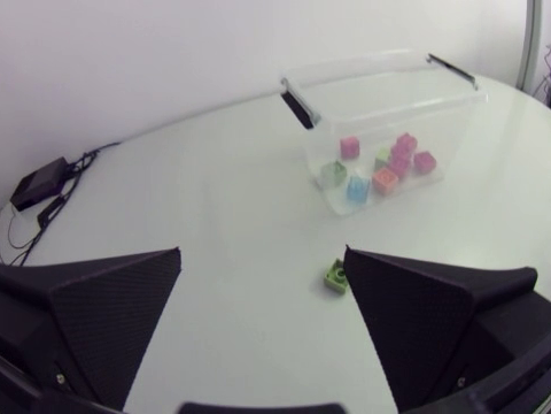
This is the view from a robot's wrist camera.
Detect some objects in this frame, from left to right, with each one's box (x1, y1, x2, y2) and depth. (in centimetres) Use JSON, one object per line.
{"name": "clear plastic container", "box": [282, 51, 488, 215], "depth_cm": 43.2}
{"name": "green block", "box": [321, 161, 348, 189], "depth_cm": 33.3}
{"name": "green block", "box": [324, 259, 349, 294], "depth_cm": 29.2}
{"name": "pink block", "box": [340, 136, 359, 160], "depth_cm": 27.8}
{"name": "blue block", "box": [347, 176, 370, 204], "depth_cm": 34.9}
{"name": "orange block", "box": [372, 168, 398, 195], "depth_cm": 34.1}
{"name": "green block", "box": [374, 148, 390, 171], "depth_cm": 30.5}
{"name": "pink block", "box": [388, 158, 411, 179], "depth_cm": 32.1}
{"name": "pink block", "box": [391, 133, 418, 159], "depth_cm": 29.1}
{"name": "pink block", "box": [413, 152, 436, 174], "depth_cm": 32.8}

